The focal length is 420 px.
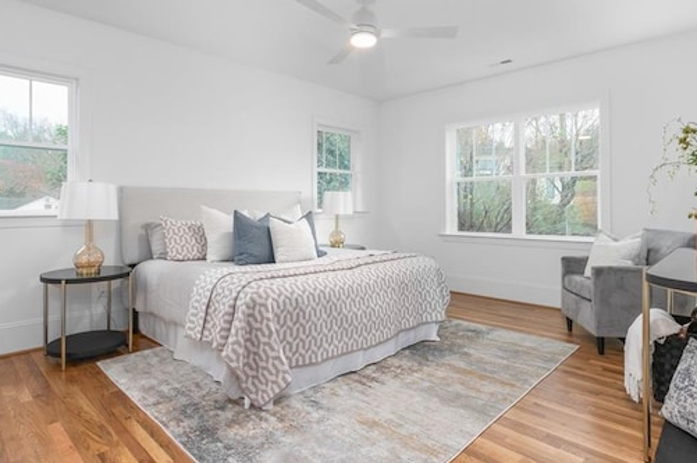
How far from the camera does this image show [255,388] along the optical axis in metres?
2.28

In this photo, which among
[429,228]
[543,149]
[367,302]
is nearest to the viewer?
[367,302]

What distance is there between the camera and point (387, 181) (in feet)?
20.2

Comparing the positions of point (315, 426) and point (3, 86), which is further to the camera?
point (3, 86)

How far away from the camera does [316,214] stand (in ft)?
17.6

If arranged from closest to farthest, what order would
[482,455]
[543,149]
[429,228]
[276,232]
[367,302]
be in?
[482,455]
[367,302]
[276,232]
[543,149]
[429,228]

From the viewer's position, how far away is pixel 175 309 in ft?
9.68

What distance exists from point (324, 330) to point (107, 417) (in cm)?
123

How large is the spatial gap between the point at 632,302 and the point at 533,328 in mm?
909

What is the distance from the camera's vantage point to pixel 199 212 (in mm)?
4045

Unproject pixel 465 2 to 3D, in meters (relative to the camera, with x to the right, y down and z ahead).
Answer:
(0.88, -1.74, 3.13)

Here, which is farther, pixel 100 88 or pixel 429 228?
pixel 429 228

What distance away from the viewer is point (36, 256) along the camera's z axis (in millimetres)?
3218

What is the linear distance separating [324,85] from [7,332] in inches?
162

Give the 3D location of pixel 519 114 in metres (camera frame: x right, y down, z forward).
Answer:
(1.94, -1.33, 4.77)

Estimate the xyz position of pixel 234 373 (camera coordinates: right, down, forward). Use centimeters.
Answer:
(-63, 78, 233)

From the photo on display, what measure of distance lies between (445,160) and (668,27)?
2512 mm

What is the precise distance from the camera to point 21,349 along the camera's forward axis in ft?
10.4

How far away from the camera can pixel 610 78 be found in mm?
4130

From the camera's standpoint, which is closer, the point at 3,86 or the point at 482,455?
the point at 482,455

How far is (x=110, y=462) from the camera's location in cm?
181

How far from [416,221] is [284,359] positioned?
3805 millimetres

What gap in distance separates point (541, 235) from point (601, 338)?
1786 mm
